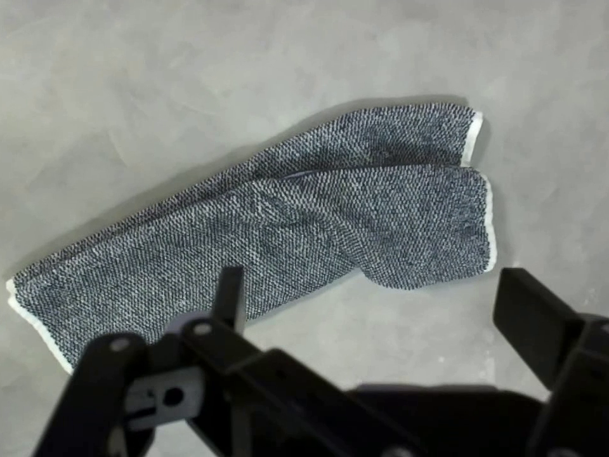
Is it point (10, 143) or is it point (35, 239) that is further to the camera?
point (35, 239)

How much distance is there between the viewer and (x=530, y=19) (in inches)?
15.17

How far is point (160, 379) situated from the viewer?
0.109 m

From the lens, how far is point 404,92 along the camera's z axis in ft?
1.274

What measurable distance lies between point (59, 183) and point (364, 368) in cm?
34.5

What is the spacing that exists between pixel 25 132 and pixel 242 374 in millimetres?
338

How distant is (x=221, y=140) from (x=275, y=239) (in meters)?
0.092

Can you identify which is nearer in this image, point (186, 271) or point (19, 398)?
point (186, 271)

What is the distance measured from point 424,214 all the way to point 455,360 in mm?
230

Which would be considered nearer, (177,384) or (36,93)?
(177,384)

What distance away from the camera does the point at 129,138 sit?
36.2 centimetres

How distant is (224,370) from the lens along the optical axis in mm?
97

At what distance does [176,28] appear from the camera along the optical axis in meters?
0.339

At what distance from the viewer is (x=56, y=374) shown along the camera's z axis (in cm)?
43.0

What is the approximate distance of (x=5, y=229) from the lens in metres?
0.368

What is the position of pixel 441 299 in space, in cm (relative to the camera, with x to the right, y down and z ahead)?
(14.0, 7.4, 48.4)

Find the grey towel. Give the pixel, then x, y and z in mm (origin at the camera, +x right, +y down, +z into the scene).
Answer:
(255, 235), at (-41, 6, 383)

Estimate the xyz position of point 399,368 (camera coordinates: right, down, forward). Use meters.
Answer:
(0.103, 0.152, 0.509)
